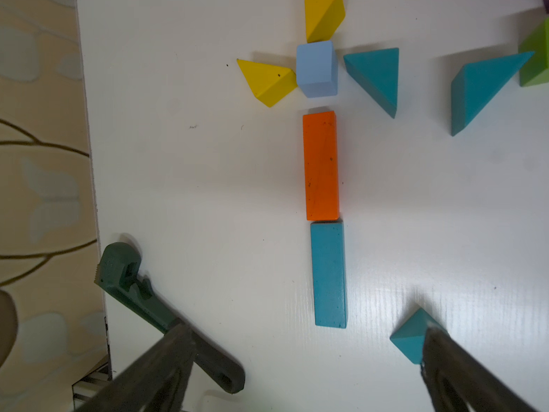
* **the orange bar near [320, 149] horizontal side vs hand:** right
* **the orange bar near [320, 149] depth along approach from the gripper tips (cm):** 14.4
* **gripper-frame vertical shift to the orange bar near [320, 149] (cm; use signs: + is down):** -3.5
